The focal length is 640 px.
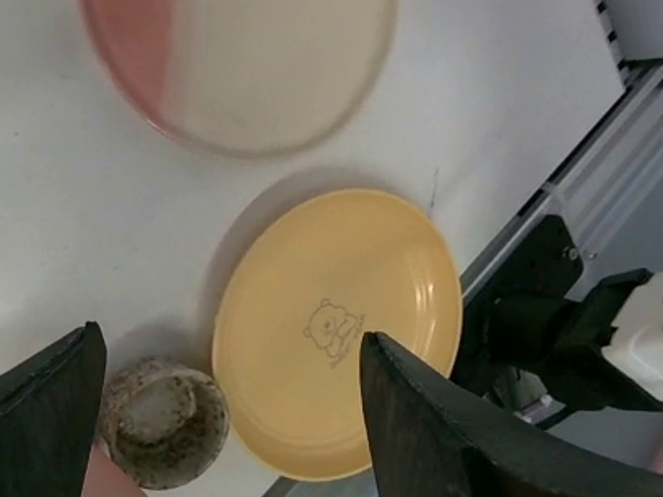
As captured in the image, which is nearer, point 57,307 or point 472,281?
point 57,307

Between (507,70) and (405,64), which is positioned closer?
(405,64)

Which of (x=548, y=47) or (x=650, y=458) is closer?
(x=548, y=47)

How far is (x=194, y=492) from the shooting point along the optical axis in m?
0.41

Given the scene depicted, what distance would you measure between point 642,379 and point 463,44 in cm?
25.5

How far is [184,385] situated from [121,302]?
0.07 m

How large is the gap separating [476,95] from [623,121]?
0.609 ft

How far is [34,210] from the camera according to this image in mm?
325

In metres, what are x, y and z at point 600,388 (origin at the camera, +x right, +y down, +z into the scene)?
(0.169, 0.089, 0.420)

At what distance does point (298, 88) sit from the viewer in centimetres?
40.7

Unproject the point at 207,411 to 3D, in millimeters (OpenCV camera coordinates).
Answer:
(-76, 99, 379)

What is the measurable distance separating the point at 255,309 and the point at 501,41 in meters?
0.28

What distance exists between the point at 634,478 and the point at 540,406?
0.53 metres

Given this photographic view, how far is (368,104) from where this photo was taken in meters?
0.44

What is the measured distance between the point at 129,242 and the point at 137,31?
0.386ft

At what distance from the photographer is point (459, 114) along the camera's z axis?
485mm

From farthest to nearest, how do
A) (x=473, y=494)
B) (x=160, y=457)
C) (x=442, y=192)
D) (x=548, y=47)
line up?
1. (x=548, y=47)
2. (x=442, y=192)
3. (x=160, y=457)
4. (x=473, y=494)

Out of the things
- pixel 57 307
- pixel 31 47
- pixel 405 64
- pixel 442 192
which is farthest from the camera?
pixel 442 192

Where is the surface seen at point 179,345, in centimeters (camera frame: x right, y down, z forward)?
(-9.4, 6.0, 38.5)

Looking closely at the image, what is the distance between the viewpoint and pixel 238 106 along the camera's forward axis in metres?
0.39

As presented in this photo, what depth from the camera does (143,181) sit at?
35.8 centimetres

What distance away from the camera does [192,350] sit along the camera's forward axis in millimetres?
391

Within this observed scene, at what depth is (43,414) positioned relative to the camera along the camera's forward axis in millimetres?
102
